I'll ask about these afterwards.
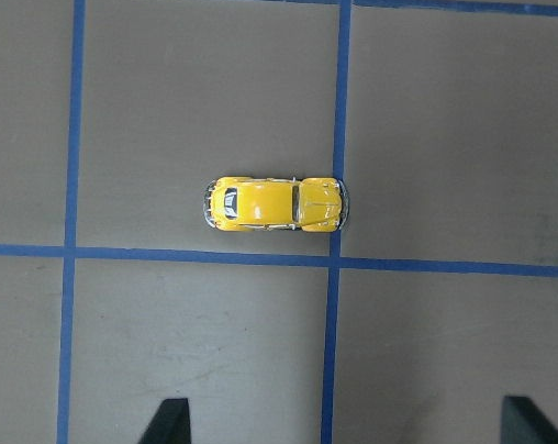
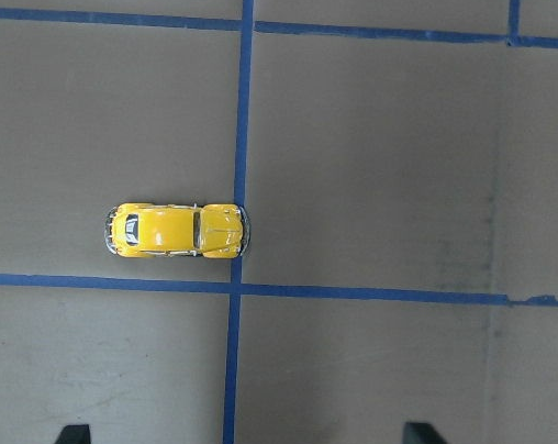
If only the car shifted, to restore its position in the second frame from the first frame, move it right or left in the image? left
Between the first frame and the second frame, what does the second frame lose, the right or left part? left
